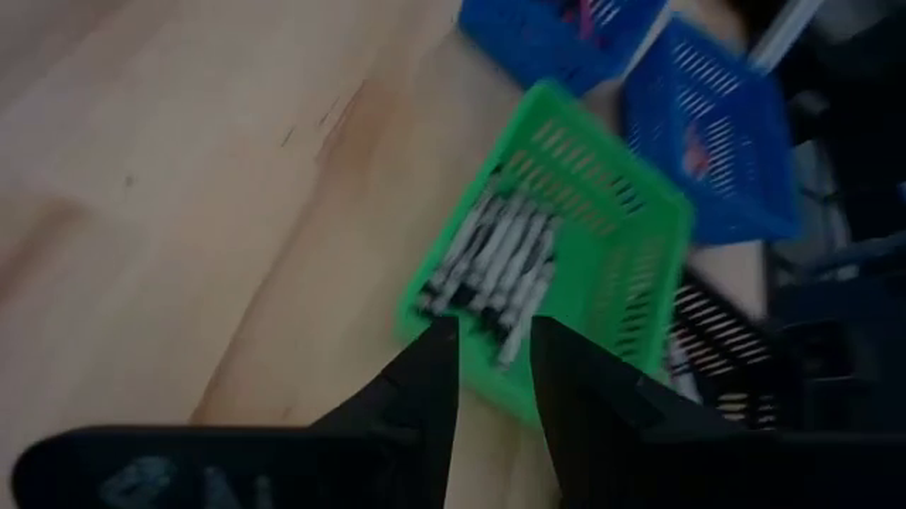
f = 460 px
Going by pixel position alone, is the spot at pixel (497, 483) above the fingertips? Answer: No
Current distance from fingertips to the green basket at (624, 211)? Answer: 18.6 centimetres
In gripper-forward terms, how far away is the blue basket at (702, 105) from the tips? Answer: 30.7 centimetres
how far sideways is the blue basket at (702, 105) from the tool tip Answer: Right: 19.5 centimetres
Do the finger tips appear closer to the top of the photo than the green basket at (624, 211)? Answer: No
